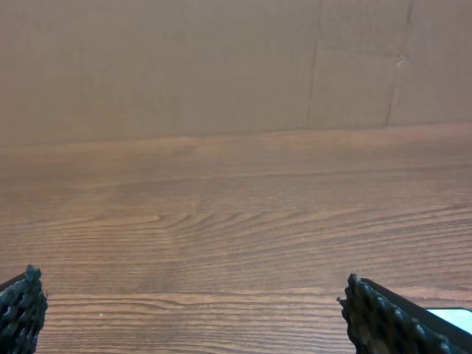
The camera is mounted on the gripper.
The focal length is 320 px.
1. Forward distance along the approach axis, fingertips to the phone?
0.063 m
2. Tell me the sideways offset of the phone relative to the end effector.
Right by 0.161 m
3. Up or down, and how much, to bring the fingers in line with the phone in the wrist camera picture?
Down by 0.088 m
